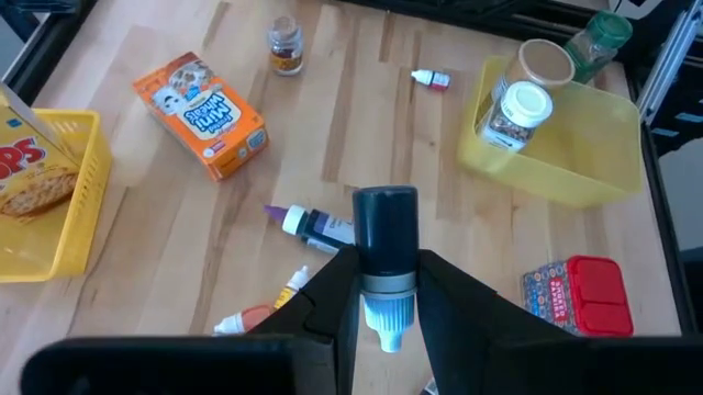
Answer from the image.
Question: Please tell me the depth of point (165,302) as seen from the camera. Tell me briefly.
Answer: Somewhere near 32.0 centimeters.

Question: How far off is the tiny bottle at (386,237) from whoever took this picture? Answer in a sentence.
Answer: It's about 9.5 centimeters away.

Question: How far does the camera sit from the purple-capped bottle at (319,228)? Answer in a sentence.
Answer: Its depth is about 33.1 centimeters.

